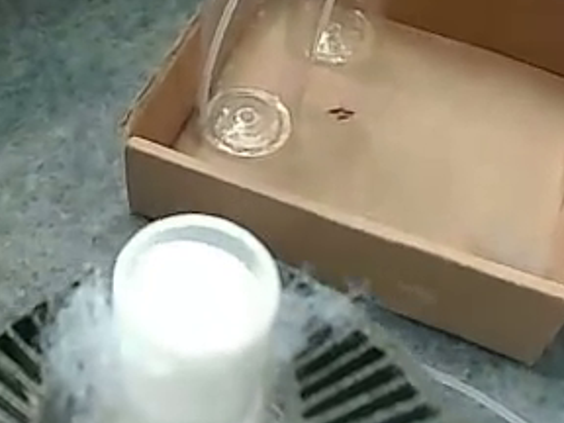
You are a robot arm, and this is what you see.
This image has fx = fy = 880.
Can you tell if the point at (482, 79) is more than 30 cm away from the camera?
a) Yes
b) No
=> a
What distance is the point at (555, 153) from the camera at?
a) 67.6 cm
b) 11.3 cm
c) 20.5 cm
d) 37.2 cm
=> d
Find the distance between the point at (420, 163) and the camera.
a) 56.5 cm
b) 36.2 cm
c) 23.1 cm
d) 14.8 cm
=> b
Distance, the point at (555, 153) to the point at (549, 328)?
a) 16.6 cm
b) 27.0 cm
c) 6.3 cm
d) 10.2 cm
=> d
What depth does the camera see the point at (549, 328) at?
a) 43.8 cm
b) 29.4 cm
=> b
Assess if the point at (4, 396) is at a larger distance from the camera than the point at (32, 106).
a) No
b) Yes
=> a
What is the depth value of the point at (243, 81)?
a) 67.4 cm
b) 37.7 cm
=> b
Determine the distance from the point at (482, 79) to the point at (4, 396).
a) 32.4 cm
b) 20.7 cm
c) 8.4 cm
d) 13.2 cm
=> a
